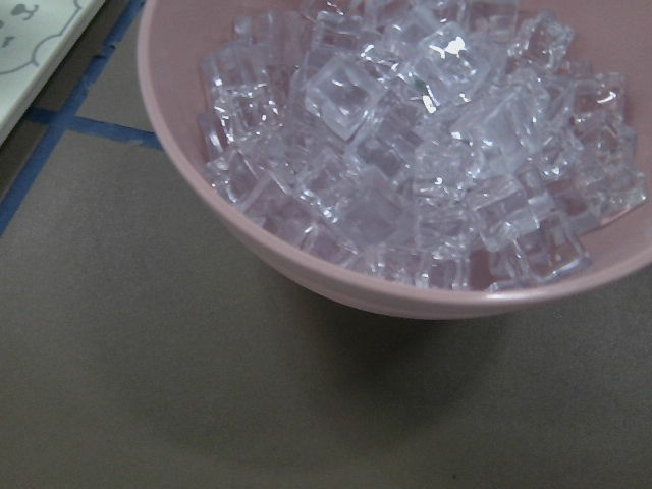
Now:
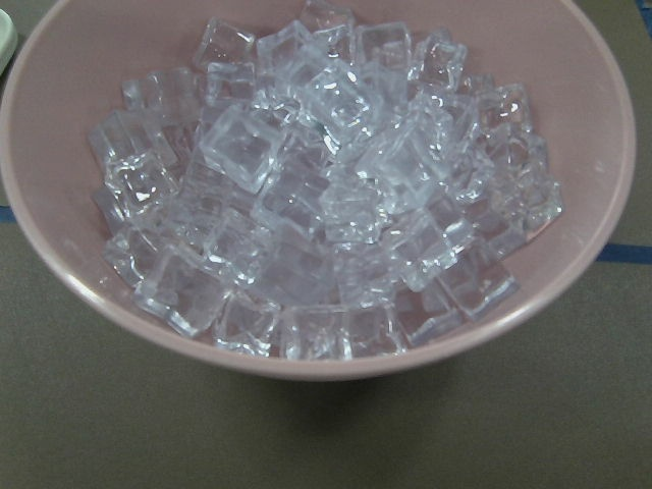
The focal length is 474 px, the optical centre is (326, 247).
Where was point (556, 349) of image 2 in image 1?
[604, 338]
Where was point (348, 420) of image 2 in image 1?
[394, 367]
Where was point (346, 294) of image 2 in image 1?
[423, 245]
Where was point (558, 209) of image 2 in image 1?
[642, 197]
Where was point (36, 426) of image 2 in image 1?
[108, 323]
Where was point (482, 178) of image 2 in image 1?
[568, 159]
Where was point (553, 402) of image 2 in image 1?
[593, 386]
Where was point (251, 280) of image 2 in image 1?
[335, 218]
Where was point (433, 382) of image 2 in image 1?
[479, 347]
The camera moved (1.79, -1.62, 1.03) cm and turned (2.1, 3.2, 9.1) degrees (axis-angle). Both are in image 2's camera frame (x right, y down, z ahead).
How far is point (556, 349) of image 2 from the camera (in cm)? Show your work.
Match in image 1: (604, 338)
Lens distortion: small
With the camera's turn undone = (604, 338) rotated by (-2.1, -3.2, -9.1) degrees = (583, 311)
Disparity in y = 311 − 349 = -38 px
Pixels from centre = 311 − 247 = 64 px
Depth = (focal length × move down − pixels from centre × move ahead) ÷ disparity = (474 × (-1.62) − 64 × 1.03) ÷ (-38) = (-767.88 − 65.92) ÷ (-38) = -833.8 ÷ (-38) = 21.9 cm
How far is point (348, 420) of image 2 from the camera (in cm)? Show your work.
Match in image 1: (394, 367)
Lens distortion: small
With the camera's turn undone = (394, 367) rotated by (-2.1, -3.2, -9.1) degrees = (387, 374)
Disparity in y = 374 − 420 = -46 px
Pixels from centre = 374 − 247 = 127 px
Depth = (focal length × move down − pixels from centre × move ahead) ÷ disparity = (474 × (-1.62) − 127 × 1.03) ÷ (-46) = (-767.88 − 130.81) ÷ (-46) = -898.69 ÷ (-46) = 19.5 cm
